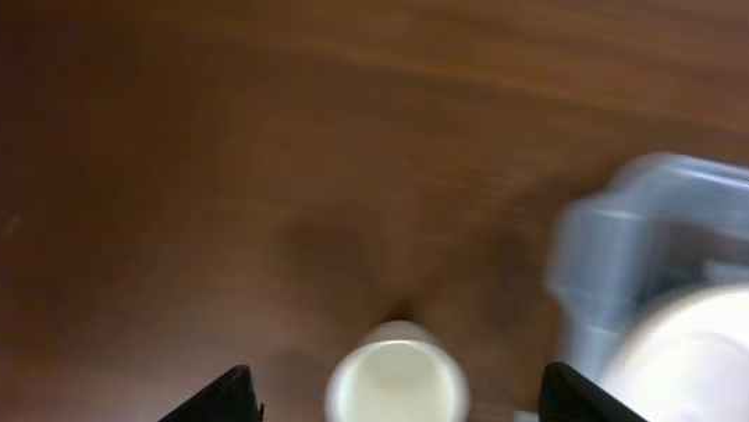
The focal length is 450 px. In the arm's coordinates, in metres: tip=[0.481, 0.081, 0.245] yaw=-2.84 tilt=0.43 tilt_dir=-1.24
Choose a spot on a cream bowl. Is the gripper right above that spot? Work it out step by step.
Cream bowl: at (737, 360)
Where the gripper would land: (407, 262)
Offset right in the picture ≈ 0.239 m
Offset up in the picture ≈ -0.065 m
Picture right, in the arm's axes = (cos(yaw), sin(yaw)) = (cos(-2.84), sin(-2.84)) = (-0.955, -0.297)
Picture up, in the arm's axes = (-sin(yaw), cos(yaw)) = (0.297, -0.955)
Move = offset right · picture right + offset up · picture up = 0.239 · (-0.955, -0.297) + (-0.065) · (0.297, -0.955) = (-0.248, -0.009) m
Target = tip + move = (0.481, 0.081) + (-0.248, -0.009) = (0.233, 0.072) m
Length of the move = √((-0.248)² + (-0.009)²) = 0.248 m
Lined up (within 0.02 m)? 0.248 ≥ 0.02, so no
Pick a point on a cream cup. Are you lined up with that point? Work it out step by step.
Cream cup: at (396, 403)
Where the gripper would land: (407, 262)
Offset right in the picture ≈ -0.006 m
Offset up in the picture ≈ -0.084 m
Picture right, in the arm's axes = (cos(yaw), sin(yaw)) = (cos(-2.84), sin(-2.84)) = (-0.955, -0.297)
Picture up, in the arm's axes = (-sin(yaw), cos(yaw)) = (0.297, -0.955)
Move = offset right · picture right + offset up · picture up = -0.006 · (-0.955, -0.297) + (-0.084) · (0.297, -0.955) = (-0.019, 0.082) m
Target = tip + move = (0.481, 0.081) + (-0.019, 0.082) = (0.462, 0.163) m
Length of the move = √((-0.019)² + 0.082²) = 0.084 m
Lined up (within 0.02 m)? 0.084 ≥ 0.02, so no
